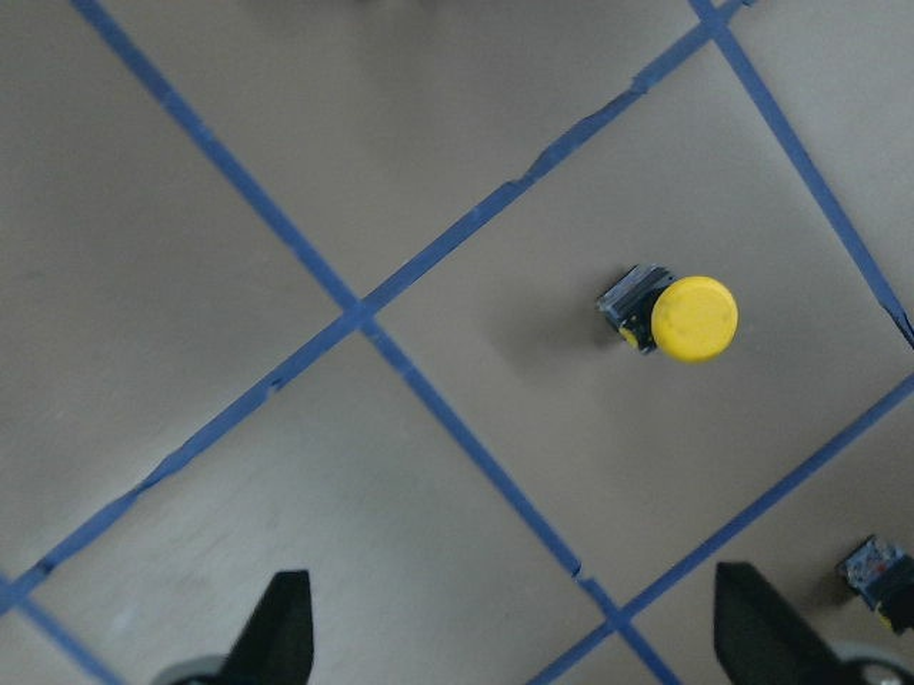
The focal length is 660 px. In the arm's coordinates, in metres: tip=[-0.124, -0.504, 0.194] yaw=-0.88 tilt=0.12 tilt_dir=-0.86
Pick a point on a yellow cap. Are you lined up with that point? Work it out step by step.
Yellow cap: at (693, 317)
Going straight down, the gripper lands at: (438, 409)
Gap right in the picture ≈ 0.103 m
Gap up in the picture ≈ 0.052 m
Picture right, in the arm's axes = (cos(yaw), sin(yaw)) = (cos(-0.88), sin(-0.88)) = (0.637, -0.771)
Picture up, in the arm's axes = (-sin(yaw), cos(yaw)) = (0.771, 0.637)
Move = gap right * picture right + gap up * picture up = 0.103 * (0.637, -0.771) + 0.052 * (0.771, 0.637) = (0.106, -0.046) m
New position = tip + move = (-0.124, -0.504) + (0.106, -0.046) = (-0.018, -0.550) m
Distance to move = sqrt(0.106^2 + (-0.046)^2) = 0.116 m
Lined up (within 0.02 m)? 0.116 >= 0.02, so no
